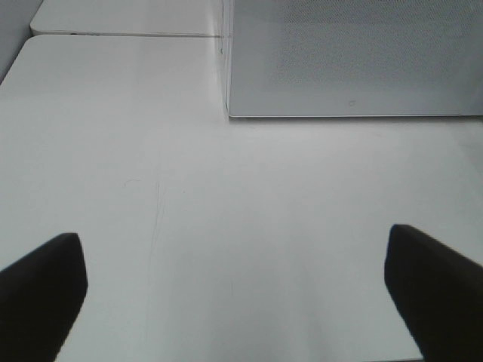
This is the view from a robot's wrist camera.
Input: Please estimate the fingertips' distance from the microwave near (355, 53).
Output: 15.6 inches.
